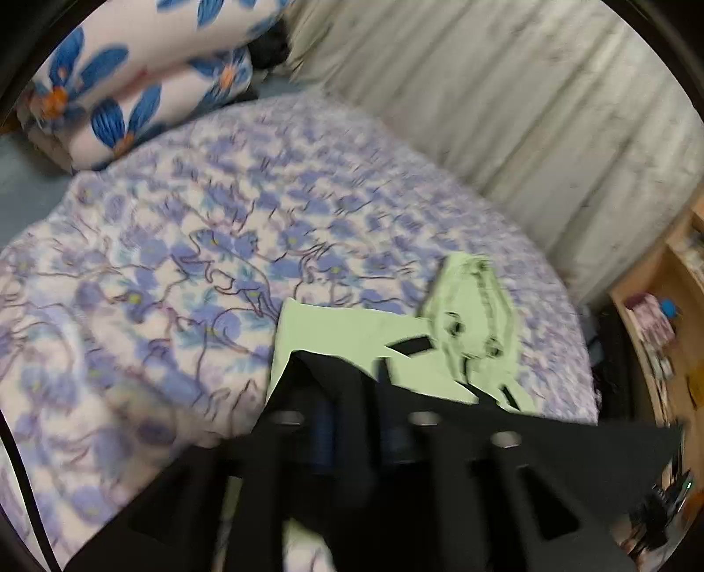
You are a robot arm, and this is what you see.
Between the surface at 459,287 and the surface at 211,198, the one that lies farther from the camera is the surface at 459,287.
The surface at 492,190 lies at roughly 109.6 cm from the camera.
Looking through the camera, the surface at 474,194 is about 103.8 cm away.
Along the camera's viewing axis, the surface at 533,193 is 101.0 cm out.
